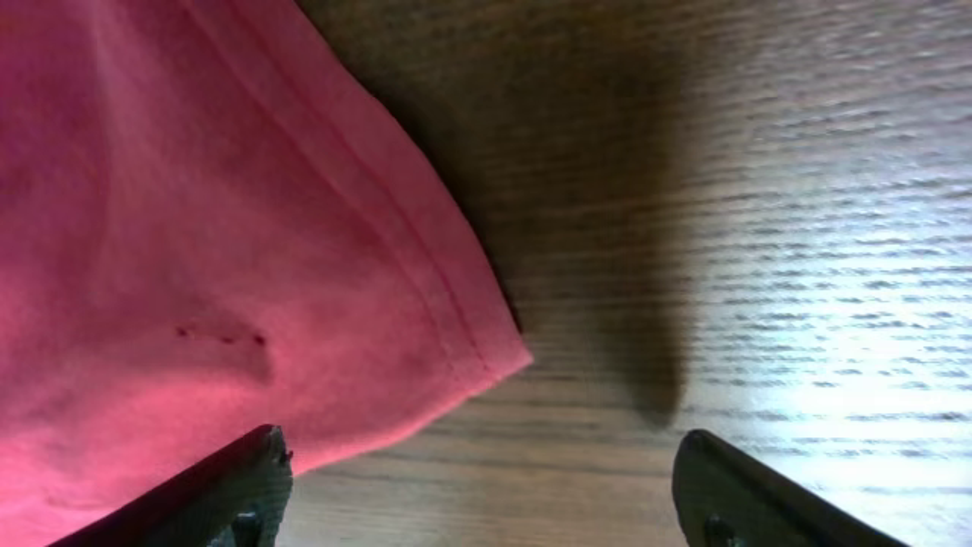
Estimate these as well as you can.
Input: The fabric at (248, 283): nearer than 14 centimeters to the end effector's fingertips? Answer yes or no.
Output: yes
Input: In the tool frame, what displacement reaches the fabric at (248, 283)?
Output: left: 4.6 centimeters, up: 2.9 centimeters, forward: 1.5 centimeters
